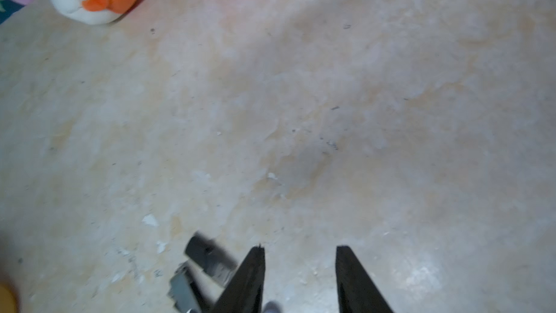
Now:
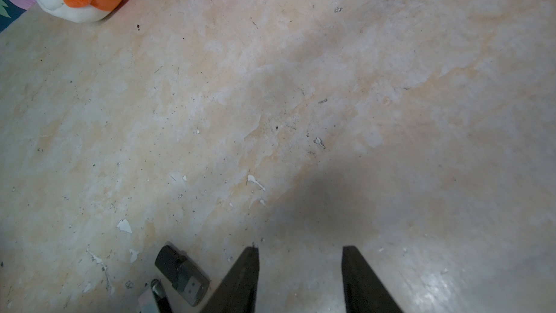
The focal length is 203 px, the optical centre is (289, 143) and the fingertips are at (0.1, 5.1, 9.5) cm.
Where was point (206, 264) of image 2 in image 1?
[232, 251]
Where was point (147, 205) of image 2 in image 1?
[171, 200]
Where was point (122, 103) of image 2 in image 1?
[139, 105]
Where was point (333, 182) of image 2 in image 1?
[345, 178]
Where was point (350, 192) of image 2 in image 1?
[359, 186]
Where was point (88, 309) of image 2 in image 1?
[117, 297]
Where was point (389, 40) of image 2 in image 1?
[391, 57]
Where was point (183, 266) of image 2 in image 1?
[211, 254]
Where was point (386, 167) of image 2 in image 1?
[390, 166]
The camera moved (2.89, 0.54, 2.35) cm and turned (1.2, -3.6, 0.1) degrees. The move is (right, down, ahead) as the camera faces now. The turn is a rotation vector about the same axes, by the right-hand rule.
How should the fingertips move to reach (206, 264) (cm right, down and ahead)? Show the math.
Match in image 1: (232, 251)
Lens distortion: small
With the camera's turn undone = (232, 251) rotated by (-1.2, 3.6, -0.1) degrees = (245, 255)
Shift in x = 245 - 206 = 39 px
Pixels from centre = 245 - 289 = -44 px
Depth = (focal length × move right - pixels from centre × move ahead) / shift = (203 × 2.89 - (-44) × 2.35) / 39 = (586.67 - (-103.4)) / 39 = 690.07 / 39 = 17.7 cm
Right of the camera ≈ -7.2 cm
Down from the camera ≈ 9.8 cm
From the fingertips = (right, down, depth) - fingertips = (-7.2, 9.8, 17.7) - (0.1, 5.1, 9.5) = (-7.3, 4.7, 8.2) cm
Between the fingers? no
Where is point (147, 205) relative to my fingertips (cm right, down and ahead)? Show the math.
Match in image 1: (171, 200)
Lens distortion: small
With the camera's turn undone = (171, 200) rotated by (-1.2, 3.6, -0.1) degrees = (187, 203)
Shift in x = 187 - 147 = 40 px
Pixels from centre = 187 - 289 = -102 px
Depth = (focal length × move right - pixels from centre × move ahead) / shift = (203 × 2.89 - (-102) × 2.35) / 40 = (586.67 - (-239.7)) / 40 = 826.37 / 40 = 20.7 cm
Right of the camera ≈ -14.6 cm
Down from the camera ≈ 5.9 cm
From the fingertips = (right, down, depth) - fingertips = (-14.6, 5.9, 20.7) - (0.1, 5.1, 9.5) = (-14.7, 0.8, 11.2) cm
Between the fingers? no
